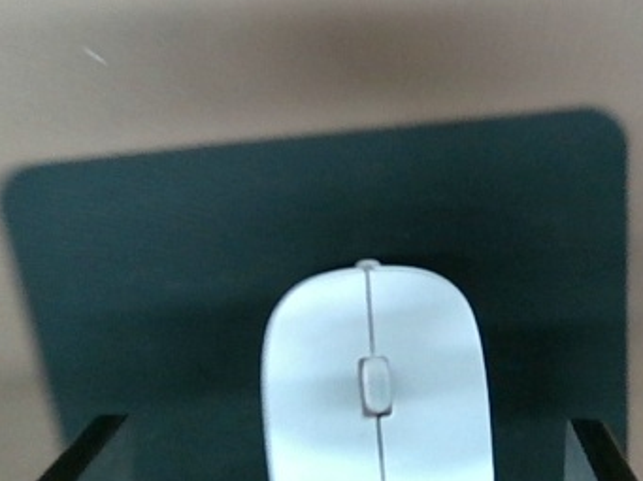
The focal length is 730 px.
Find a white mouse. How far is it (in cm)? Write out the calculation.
Pixel: (374, 357)
Endpoints: (267, 443), (489, 427)
Apparent size = sqrt((489 - 267)**2 + (443 - 427)**2) = 223 px
Physical size ~ 5.7 cm
Depth = focal length * physical size / apparent size = 730 * 5.7 / 223 = 18.7 cm
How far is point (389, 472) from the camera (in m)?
0.190
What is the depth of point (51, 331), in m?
0.197
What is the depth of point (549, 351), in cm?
20.5
